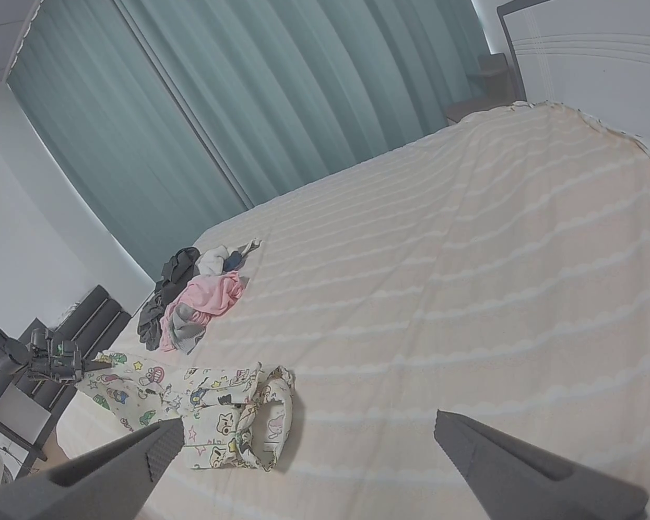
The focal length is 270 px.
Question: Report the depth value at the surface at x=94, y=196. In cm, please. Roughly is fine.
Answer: Looks like 202cm.

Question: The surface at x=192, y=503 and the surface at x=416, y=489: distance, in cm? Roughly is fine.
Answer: Roughly 34cm in a straight line.

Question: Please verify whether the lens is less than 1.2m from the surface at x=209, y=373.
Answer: Yes.

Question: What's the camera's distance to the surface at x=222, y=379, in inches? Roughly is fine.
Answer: I'd say 20in.

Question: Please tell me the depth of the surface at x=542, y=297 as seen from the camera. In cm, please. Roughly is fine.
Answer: Maybe 31cm.

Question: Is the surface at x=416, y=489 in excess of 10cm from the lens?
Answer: Yes.

